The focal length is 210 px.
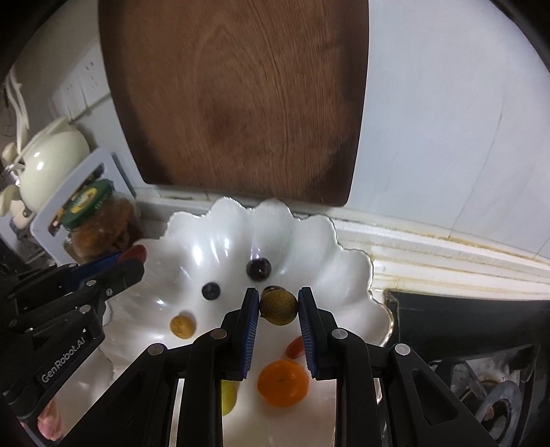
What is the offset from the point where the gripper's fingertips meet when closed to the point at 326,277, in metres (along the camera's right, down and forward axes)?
(0.051, 0.008, 0.092)

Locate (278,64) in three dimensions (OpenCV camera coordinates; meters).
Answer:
(0.001, -0.121, 0.113)

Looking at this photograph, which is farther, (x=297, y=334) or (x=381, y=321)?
(x=297, y=334)

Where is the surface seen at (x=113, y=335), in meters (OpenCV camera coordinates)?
(-0.173, 0.104, 0.155)

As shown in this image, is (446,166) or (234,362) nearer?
(234,362)

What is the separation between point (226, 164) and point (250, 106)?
0.066 metres

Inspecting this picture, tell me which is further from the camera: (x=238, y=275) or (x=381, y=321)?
(x=238, y=275)

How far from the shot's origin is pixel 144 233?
249 millimetres

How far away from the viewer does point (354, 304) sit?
186 mm

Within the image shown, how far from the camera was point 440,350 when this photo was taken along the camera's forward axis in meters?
0.166

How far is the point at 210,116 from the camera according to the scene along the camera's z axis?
0.518 ft

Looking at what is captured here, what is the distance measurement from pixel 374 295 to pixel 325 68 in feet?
0.773

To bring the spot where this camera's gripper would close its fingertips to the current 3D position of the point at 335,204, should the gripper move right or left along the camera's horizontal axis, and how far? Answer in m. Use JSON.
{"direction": "right", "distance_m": 0.052}

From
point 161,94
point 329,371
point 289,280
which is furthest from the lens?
point 289,280

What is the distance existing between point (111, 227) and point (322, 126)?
236mm

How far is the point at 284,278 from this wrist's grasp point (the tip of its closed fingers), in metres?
0.116

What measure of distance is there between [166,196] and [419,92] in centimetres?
36.5

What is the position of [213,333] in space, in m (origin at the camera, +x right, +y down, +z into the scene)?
(-0.027, 0.040, 0.078)

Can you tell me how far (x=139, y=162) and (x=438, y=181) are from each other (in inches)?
13.97

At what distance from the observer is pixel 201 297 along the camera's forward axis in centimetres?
23.5

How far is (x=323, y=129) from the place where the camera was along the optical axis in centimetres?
14.3

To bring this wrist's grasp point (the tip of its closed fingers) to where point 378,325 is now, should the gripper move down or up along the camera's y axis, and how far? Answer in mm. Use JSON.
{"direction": "down", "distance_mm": 37}

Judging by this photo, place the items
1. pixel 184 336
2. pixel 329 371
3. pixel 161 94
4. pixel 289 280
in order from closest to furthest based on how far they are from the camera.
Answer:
pixel 329 371, pixel 161 94, pixel 184 336, pixel 289 280

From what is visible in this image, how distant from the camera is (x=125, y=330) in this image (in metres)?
0.172

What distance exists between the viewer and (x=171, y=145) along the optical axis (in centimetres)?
19.2

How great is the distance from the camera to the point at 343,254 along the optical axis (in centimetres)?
20.6

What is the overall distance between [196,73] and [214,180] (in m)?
0.114
